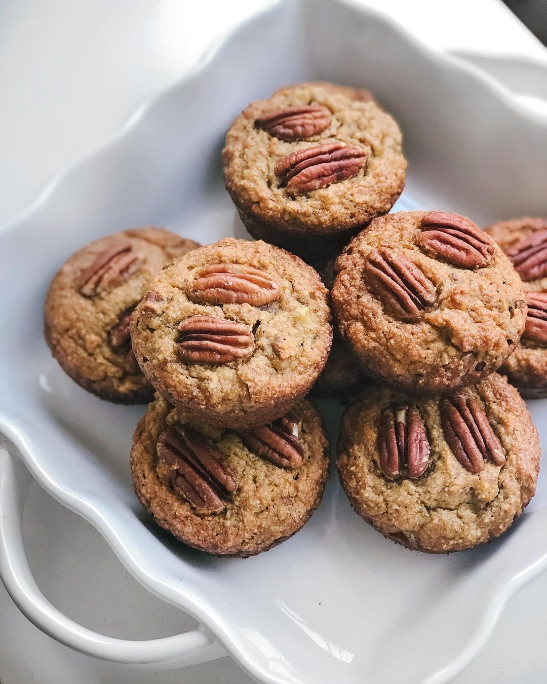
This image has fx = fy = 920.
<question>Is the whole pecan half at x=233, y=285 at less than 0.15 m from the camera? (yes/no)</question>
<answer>No.</answer>
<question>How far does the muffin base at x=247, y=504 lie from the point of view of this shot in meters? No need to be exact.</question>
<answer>0.31 m.</answer>
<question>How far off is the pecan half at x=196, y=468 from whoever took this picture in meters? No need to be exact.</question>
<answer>0.32 m.</answer>
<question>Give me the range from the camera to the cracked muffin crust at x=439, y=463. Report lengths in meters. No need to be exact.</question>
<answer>0.31 m.</answer>
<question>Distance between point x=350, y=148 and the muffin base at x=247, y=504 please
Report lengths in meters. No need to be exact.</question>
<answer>0.13 m.</answer>
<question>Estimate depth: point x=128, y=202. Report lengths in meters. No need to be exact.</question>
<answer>0.37 m.</answer>
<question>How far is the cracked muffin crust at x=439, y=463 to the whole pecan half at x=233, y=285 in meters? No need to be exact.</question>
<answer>0.09 m.</answer>
